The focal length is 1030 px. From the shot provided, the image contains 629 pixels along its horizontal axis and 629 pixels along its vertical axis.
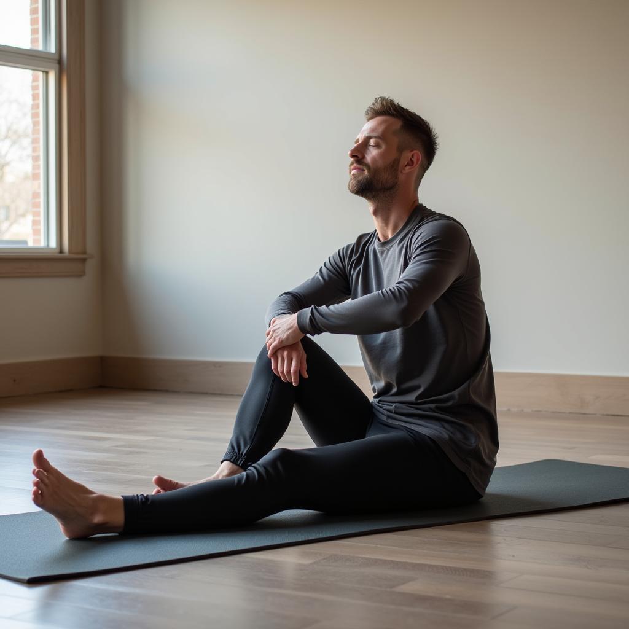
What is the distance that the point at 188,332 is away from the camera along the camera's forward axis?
5.54 metres

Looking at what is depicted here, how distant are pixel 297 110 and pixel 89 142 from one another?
1.28 m

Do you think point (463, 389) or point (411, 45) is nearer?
point (463, 389)

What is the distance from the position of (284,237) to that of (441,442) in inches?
119

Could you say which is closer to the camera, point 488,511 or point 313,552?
point 313,552

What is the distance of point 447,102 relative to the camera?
4809 mm

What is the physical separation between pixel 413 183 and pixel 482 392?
55 cm

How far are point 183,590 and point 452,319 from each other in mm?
971

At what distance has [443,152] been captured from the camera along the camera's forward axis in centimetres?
482

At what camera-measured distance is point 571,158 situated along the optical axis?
4.56 meters

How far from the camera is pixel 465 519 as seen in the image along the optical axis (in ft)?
7.77

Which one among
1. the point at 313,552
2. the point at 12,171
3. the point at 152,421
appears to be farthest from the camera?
the point at 12,171

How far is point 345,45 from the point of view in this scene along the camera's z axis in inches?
199

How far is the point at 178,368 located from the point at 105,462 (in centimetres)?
231

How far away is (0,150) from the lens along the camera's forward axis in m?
5.31

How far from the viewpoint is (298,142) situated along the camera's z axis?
519 centimetres

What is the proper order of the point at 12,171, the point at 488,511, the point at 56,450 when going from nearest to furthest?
1. the point at 488,511
2. the point at 56,450
3. the point at 12,171

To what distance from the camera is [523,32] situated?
15.2 ft

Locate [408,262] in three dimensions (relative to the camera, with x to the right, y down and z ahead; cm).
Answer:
(22, -12, 244)

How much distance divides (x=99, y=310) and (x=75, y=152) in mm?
895

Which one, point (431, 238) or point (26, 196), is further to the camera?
point (26, 196)

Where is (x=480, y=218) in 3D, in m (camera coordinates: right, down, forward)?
(0.77, -0.45, 4.75)

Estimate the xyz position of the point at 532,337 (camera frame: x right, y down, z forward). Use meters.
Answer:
(0.99, 0.10, 4.66)
